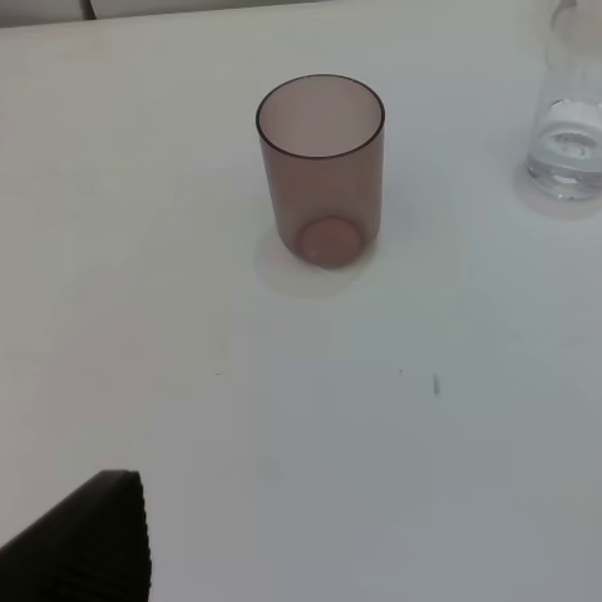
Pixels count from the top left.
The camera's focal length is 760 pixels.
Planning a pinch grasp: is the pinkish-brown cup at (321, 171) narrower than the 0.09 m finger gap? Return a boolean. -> true
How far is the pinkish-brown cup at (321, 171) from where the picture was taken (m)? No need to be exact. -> about 0.41 m
